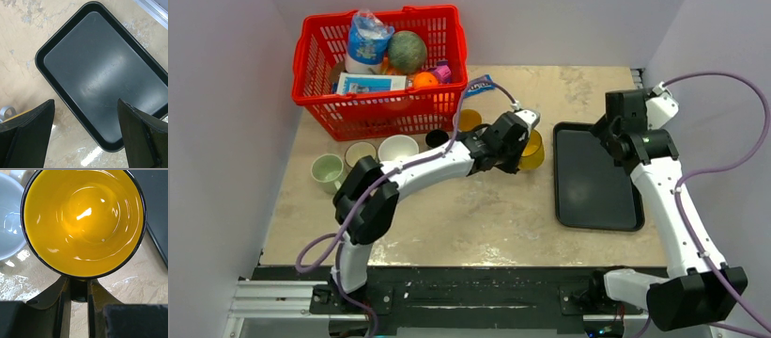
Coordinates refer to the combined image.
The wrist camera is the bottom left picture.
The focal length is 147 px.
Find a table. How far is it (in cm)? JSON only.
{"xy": [145, 281], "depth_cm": 26.6}
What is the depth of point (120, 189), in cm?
11.2
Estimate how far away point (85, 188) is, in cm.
12.4
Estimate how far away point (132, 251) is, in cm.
10.6
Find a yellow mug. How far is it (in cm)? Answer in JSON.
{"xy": [84, 214], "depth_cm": 13.2}
